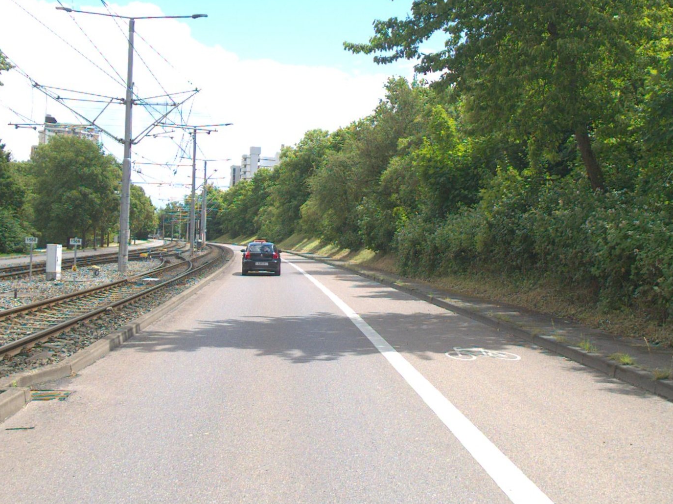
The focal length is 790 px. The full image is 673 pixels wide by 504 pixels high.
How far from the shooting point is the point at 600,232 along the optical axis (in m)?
14.2

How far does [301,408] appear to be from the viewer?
721cm

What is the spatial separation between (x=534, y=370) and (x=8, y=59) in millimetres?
35156

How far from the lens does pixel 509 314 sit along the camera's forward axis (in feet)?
51.6

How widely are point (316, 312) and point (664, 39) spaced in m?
8.39

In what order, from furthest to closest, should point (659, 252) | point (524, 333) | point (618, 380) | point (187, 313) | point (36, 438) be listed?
1. point (187, 313)
2. point (524, 333)
3. point (659, 252)
4. point (618, 380)
5. point (36, 438)

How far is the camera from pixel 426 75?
16.9 meters

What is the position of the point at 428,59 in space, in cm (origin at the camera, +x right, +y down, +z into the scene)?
(179, -360, 1547)

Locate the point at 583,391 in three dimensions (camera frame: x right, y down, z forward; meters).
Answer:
(2.58, 1.40, 8.40)

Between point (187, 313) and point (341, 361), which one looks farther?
point (187, 313)

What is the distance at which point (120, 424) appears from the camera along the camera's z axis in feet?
21.6

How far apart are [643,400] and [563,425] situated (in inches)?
63.4

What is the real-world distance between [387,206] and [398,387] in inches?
1318

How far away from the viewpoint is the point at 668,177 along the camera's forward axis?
15.2m

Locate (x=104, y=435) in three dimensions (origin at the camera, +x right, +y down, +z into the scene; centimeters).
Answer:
(-182, 138, 618)

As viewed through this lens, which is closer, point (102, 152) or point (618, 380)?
point (618, 380)

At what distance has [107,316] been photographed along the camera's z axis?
612 inches

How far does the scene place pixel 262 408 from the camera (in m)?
7.28

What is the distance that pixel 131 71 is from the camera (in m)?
34.2

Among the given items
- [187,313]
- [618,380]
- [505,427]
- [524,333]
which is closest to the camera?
[505,427]

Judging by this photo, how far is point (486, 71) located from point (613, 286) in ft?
17.2

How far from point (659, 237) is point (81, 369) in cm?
868
